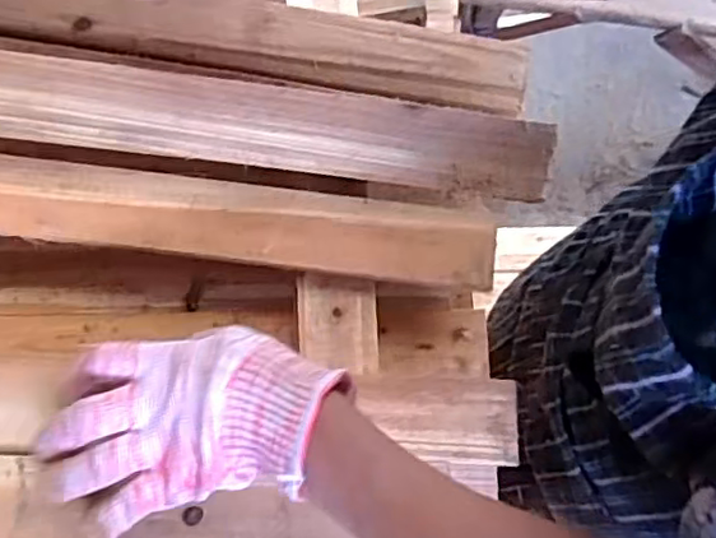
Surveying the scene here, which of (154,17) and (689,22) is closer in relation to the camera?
(154,17)

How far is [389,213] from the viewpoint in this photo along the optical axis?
51.9 centimetres

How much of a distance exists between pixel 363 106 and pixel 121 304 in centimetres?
21.8

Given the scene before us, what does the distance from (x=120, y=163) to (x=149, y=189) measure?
2.8cm

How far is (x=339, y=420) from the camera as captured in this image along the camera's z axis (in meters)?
0.404

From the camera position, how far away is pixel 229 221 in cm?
50.7

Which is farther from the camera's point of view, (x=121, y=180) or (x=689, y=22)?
(x=689, y=22)

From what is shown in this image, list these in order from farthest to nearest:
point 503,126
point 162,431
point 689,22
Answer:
point 689,22 > point 503,126 > point 162,431

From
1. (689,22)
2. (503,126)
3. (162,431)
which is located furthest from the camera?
(689,22)

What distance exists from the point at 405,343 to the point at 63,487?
24.6 cm

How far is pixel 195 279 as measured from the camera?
54.2 centimetres

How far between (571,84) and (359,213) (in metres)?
1.610

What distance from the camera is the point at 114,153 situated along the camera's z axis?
51.4 cm

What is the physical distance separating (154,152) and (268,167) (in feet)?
0.248

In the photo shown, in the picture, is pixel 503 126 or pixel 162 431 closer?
pixel 162 431

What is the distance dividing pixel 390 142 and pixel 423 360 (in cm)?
15.4

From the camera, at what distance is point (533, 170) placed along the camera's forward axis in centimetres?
51.6

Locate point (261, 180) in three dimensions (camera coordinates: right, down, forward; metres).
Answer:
(-0.066, -0.059, 0.513)

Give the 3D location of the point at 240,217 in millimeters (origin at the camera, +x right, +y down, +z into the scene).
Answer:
(-80, -34, 507)

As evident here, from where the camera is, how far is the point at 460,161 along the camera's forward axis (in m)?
0.511

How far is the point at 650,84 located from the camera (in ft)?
6.466

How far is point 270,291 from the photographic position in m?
0.543

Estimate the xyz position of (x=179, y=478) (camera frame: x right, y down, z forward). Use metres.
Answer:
(-0.100, 0.116, 0.414)
